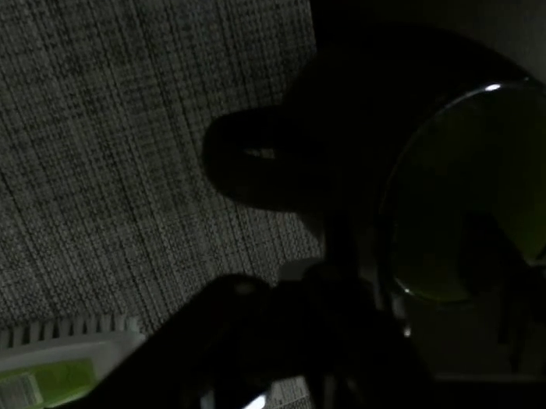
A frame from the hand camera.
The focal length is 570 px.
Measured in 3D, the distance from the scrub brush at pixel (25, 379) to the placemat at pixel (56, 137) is 10.8 cm.
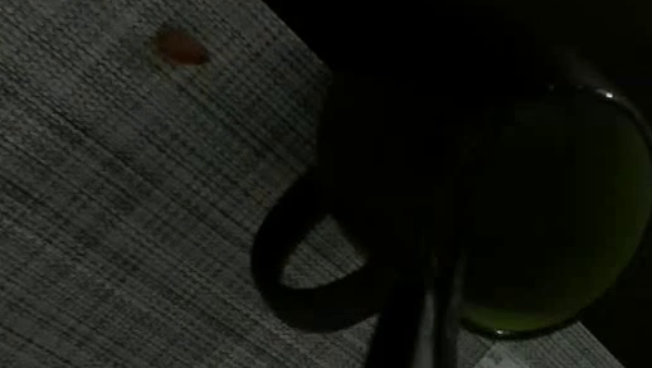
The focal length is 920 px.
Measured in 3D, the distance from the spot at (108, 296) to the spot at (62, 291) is 1.6 cm.
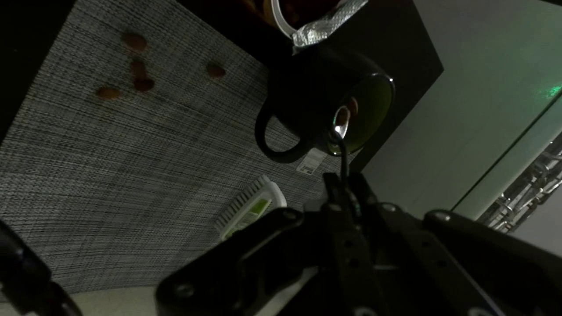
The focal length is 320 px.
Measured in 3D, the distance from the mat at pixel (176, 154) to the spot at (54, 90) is 12.1 cm.
